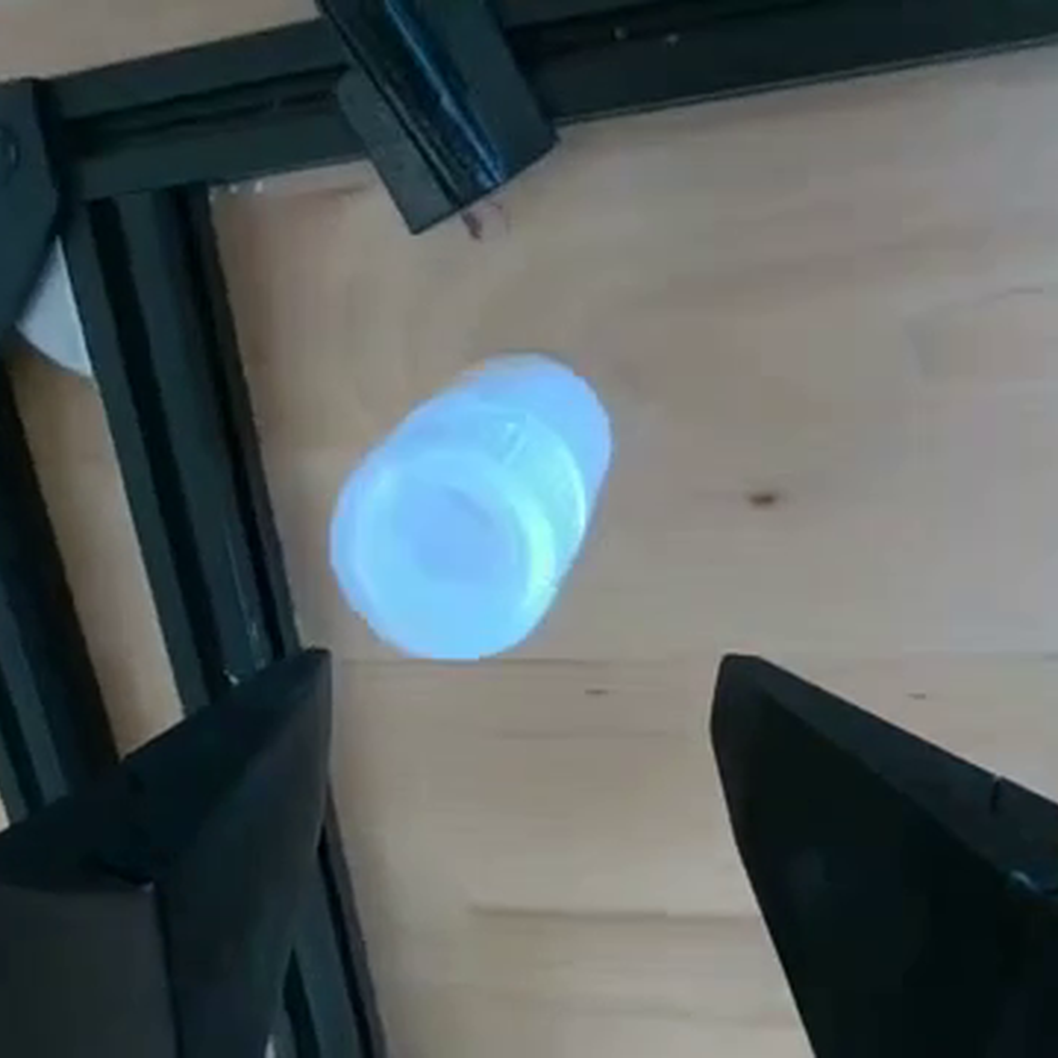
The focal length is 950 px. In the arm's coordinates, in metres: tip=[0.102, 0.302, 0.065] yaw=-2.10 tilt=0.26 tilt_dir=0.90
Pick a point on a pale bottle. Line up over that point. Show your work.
Pale bottle: at (471, 542)
Where the gripper would land: (599, 513)
Gap right in the image ≈ -0.012 m
Gap up in the image ≈ 0.011 m, ignoring height (the point only appears below the landing spot because of the viewpoint)
Image right, in the arm's axes = (cos(yaw), sin(yaw)) = (cos(-2.10), sin(-2.10)) = (-0.505, -0.863)
Image up, in the arm's axes = (-sin(yaw), cos(yaw)) = (0.863, -0.505)
Move = gap right · image right + gap up · image up = -0.012 · (-0.505, -0.863) + 0.011 · (0.863, -0.505) = (0.016, 0.005) m
Target = tip + move = (0.102, 0.302) + (0.016, 0.005) = (0.118, 0.307) m
Distance to move = √(0.016² + 0.005²) = 0.017 m
Already lined up (within 0.02 m)? 0.017 < 0.02, so yes
